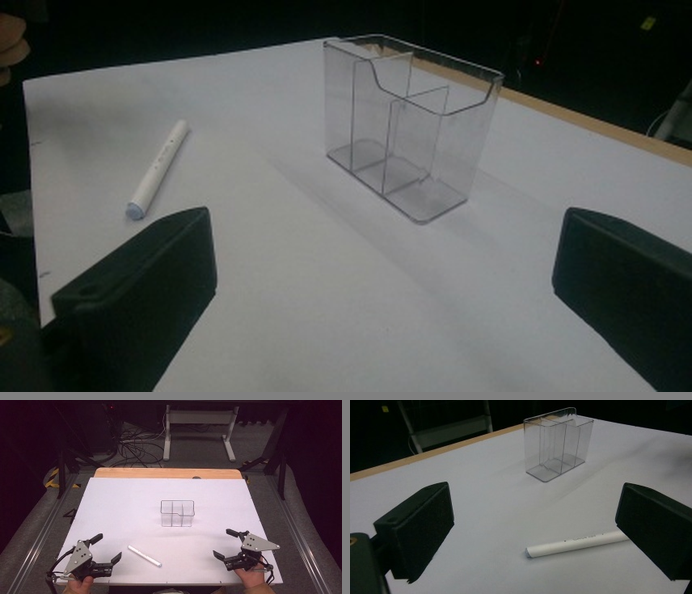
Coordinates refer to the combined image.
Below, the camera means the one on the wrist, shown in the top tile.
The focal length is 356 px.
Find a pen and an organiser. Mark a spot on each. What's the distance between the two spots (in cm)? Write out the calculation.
Pen: pixel (157, 169), depth ≈ 28.8 cm
Organiser: pixel (412, 123), depth ≈ 22.3 cm
Offset across the image ≈ 19.7 cm
Depth offset = 28.8 − 22.3 = 6.5 cm
Distance = √(offset across the image² + depth offset²) = √(19.7² + 6.5²) = 20.7 cm
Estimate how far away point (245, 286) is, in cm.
20.7
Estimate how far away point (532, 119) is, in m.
0.426
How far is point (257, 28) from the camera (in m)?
1.044
